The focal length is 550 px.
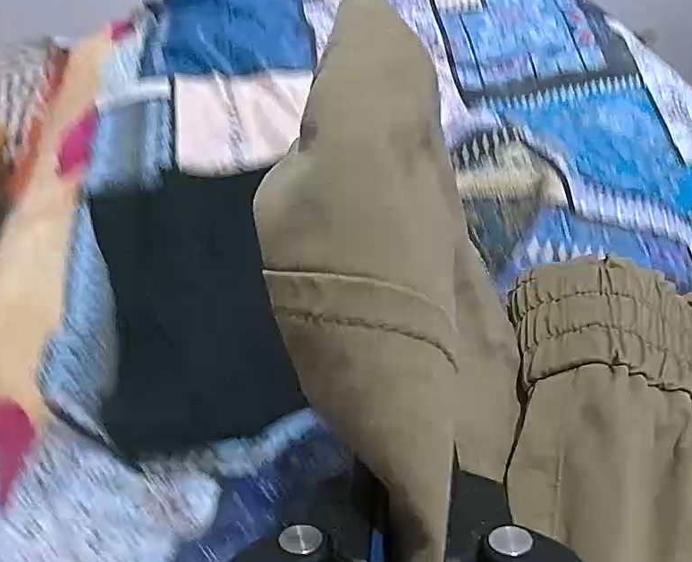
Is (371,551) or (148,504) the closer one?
(371,551)

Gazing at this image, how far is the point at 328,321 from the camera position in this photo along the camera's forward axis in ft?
0.267

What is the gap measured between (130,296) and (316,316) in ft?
1.117

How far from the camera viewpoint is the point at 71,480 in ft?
0.946

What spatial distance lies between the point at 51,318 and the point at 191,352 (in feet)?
0.362

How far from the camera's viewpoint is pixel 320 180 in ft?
0.283

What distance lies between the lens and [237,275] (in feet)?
1.335

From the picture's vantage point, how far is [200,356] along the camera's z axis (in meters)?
0.353

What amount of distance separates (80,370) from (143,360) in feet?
0.144

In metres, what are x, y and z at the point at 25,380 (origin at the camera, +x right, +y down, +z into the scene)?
(-0.210, 0.062, 0.310)

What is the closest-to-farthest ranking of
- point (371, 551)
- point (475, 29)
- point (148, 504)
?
point (371, 551)
point (148, 504)
point (475, 29)

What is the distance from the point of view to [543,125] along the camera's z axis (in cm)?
56.1

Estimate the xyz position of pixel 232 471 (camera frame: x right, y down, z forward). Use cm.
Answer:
(-7.1, 11.5, 31.7)

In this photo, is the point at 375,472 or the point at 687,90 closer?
the point at 375,472

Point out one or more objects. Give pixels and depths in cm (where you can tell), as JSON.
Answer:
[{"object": "dark garment", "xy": [189, 301], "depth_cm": 38.5}, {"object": "patterned bedspread", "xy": [592, 122]}]

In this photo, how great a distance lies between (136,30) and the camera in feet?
2.065

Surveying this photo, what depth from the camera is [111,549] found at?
249mm

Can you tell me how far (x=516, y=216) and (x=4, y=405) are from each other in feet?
1.254
